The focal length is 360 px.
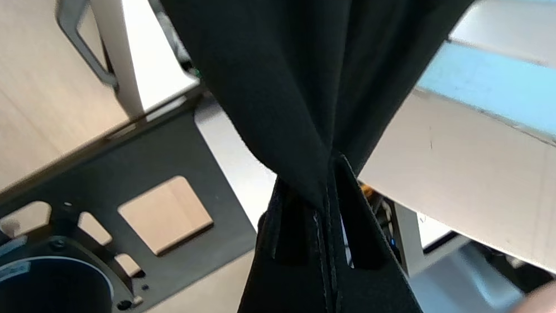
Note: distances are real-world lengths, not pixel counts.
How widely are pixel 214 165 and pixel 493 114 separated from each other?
0.620ft

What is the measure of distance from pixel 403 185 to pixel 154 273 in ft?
0.728

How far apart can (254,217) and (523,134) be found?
0.220m

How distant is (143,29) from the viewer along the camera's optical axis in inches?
22.70

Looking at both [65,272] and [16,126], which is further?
[16,126]

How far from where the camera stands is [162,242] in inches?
11.98

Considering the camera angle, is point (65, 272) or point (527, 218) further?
point (65, 272)

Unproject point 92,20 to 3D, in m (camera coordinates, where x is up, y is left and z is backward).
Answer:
(0.212, 0.291, -0.575)

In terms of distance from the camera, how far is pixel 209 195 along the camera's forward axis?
0.293 m

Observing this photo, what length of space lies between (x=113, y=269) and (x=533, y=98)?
294 mm

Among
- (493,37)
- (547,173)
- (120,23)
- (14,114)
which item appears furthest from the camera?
(14,114)

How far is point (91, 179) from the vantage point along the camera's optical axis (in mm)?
253

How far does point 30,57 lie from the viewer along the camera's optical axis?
0.756 meters

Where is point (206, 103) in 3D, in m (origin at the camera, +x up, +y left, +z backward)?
(0.037, 0.050, -0.255)

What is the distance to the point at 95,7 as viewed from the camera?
1.816 feet

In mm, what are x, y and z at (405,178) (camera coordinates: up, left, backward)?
(-14, -83, -236)

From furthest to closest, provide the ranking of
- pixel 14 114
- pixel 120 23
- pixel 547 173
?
pixel 14 114 → pixel 120 23 → pixel 547 173

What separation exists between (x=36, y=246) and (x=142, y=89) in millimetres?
438

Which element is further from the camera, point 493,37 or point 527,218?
point 493,37

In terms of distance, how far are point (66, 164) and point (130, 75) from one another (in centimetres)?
40.8

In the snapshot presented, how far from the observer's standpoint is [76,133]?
90.2cm

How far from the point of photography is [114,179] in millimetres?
259

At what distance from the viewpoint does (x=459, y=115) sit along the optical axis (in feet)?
0.569
